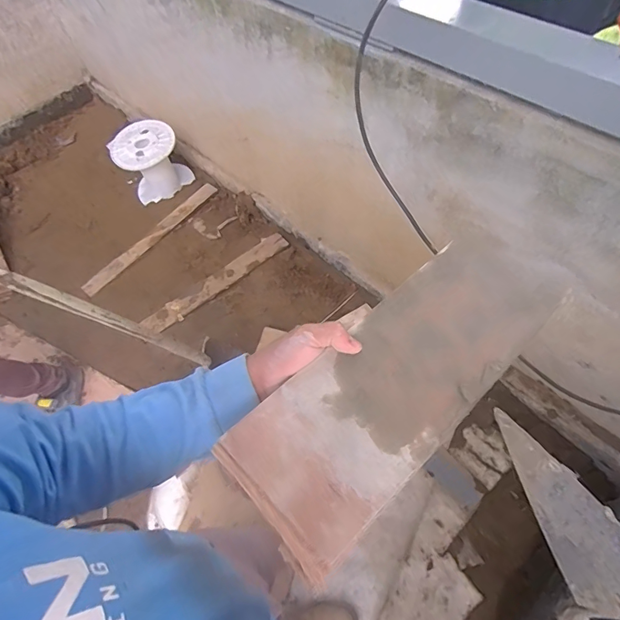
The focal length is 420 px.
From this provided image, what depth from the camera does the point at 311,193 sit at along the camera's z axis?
1754 millimetres

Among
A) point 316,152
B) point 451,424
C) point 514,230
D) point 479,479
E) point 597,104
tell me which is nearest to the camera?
point 451,424

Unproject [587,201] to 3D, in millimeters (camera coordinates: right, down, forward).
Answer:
(571, -223, 858)

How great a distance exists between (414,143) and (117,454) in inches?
40.89

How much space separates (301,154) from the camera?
164.2 cm

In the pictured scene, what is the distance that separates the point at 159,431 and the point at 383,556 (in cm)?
112.6

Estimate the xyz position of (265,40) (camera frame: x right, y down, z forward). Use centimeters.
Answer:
(-13.6, -82.4, 127.9)

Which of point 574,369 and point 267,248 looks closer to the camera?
point 574,369

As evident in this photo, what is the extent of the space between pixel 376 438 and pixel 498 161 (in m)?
0.87

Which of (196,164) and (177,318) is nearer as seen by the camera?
(177,318)

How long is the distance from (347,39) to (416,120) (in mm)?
276

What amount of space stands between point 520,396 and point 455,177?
0.80m

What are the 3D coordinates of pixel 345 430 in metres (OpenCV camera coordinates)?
(0.029, 0.096, 0.334)

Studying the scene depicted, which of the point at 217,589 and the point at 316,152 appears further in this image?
the point at 316,152

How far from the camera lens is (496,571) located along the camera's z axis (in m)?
1.21

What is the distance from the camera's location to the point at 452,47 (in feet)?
2.98

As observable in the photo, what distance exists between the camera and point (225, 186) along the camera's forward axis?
7.127 ft

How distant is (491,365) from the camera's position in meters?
0.36

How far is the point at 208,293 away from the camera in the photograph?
72.86 inches

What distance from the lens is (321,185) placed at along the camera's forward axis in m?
1.66

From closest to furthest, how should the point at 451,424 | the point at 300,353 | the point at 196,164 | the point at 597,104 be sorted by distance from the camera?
1. the point at 451,424
2. the point at 300,353
3. the point at 597,104
4. the point at 196,164

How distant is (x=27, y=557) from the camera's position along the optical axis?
21.9 cm

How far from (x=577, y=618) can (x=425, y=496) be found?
1.03 metres
